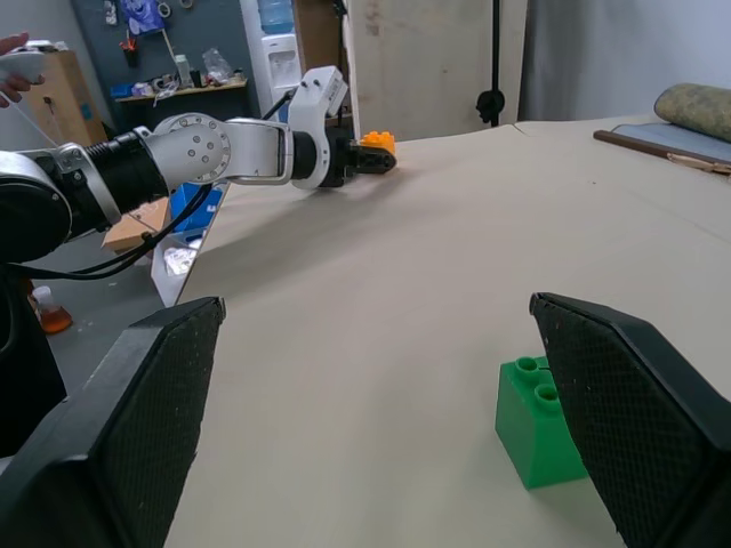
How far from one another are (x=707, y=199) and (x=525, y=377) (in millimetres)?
344

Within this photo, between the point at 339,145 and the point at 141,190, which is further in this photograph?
the point at 339,145

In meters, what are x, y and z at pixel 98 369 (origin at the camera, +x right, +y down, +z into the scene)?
(-0.038, 0.014, 0.066)

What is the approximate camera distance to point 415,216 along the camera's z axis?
1.360 feet

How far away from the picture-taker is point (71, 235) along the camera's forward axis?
333 mm

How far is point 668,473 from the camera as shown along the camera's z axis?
61 mm

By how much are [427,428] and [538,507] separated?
2.15 inches

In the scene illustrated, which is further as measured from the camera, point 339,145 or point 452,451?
point 339,145

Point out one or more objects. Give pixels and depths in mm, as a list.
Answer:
- green cube [541,425]: 161 mm

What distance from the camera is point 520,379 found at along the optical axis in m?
0.174

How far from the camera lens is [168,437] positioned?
2.77 inches

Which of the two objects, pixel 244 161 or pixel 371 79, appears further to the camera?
pixel 371 79

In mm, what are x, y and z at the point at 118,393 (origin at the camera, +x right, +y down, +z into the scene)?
(-33, 17, 61)

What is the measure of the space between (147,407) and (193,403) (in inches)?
0.68

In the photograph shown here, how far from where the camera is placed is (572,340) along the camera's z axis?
0.283 ft

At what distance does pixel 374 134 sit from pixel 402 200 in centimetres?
11.5

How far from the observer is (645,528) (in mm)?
65

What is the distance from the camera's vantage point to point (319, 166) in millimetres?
447
